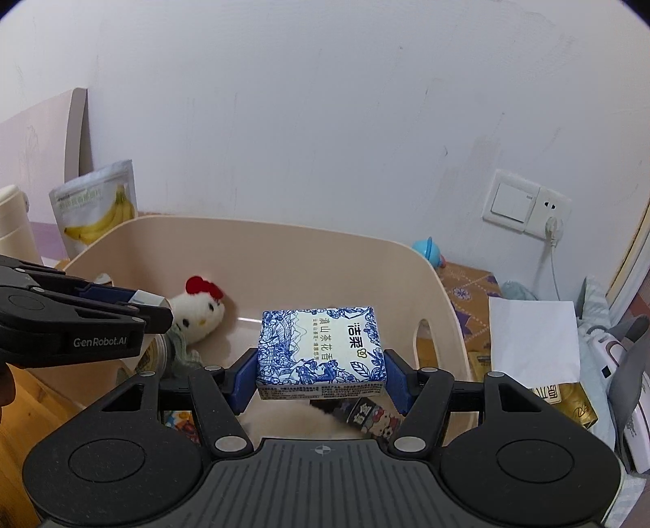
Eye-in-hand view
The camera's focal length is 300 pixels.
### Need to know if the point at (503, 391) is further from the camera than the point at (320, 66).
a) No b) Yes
a) No

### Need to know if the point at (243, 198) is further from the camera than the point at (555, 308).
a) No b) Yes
b) Yes

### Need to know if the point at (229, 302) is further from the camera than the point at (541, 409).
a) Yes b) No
a) Yes

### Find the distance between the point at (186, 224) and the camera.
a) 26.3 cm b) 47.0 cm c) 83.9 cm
a) 26.3 cm

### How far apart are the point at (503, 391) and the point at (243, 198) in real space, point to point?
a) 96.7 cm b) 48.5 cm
b) 48.5 cm

